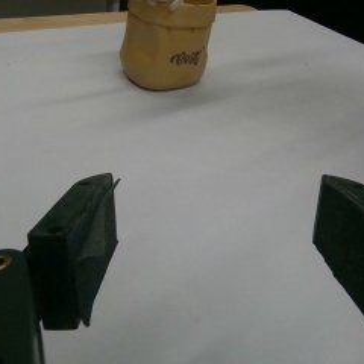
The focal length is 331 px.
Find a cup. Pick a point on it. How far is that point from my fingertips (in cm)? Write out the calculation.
Where the fingertips would meet: pixel (211, 204), depth ≈ 11.4 cm
Cup: pixel (166, 48), depth ≈ 28.6 cm
Forward = object depth - fingertip depth = 28.6 - 11.4 = 17.2 cm
Right of the fingertips ≈ -2.5 cm
Down from the fingertips ≈ -12.5 cm
Total distance = sqrt(forward^2 + right^2 + down^2) = sqrt(17.2^2 + (-2.5)^2 + (-12.5)^2) = 21.4 cm
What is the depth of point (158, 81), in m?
0.30
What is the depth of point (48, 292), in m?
0.07
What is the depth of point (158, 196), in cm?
21.6
